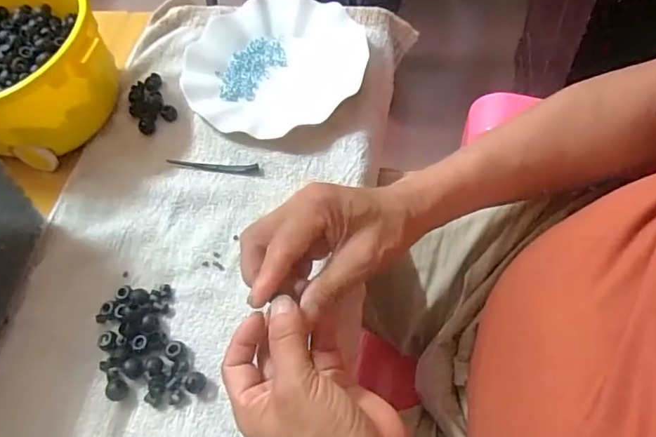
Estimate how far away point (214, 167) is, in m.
0.47
